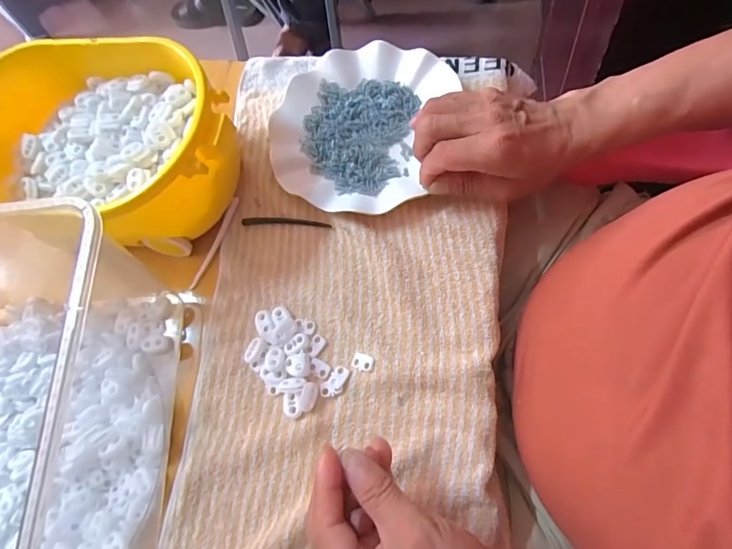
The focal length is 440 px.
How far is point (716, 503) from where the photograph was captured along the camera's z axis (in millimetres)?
196

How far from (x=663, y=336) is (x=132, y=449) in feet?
1.273

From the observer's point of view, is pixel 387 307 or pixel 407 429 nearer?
pixel 407 429

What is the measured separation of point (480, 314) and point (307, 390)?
0.499ft

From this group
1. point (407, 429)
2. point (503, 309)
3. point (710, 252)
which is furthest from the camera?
point (503, 309)

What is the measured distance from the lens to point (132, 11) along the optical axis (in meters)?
1.380

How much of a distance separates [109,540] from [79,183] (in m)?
0.283

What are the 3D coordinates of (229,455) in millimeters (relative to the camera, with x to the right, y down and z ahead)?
(-105, 140, 347)

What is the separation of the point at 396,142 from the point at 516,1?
955 millimetres

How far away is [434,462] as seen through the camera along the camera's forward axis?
1.052 feet

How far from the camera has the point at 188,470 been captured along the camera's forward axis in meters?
0.349

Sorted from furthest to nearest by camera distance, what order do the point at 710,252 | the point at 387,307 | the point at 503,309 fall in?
the point at 503,309, the point at 387,307, the point at 710,252

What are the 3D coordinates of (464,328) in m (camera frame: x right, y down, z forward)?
(0.081, 0.044, 0.348)

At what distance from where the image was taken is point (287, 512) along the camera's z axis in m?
0.328

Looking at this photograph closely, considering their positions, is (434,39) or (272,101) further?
(434,39)

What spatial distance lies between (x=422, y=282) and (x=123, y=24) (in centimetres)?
150.1

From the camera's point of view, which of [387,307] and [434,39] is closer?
[387,307]

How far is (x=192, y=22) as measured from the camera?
50.61 inches

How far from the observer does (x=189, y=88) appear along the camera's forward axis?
39.8cm

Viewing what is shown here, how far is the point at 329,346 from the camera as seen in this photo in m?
0.365

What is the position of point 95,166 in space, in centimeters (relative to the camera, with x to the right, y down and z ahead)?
(-22.7, -9.1, 38.5)

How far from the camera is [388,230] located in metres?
0.392

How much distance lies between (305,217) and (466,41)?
85.4 cm
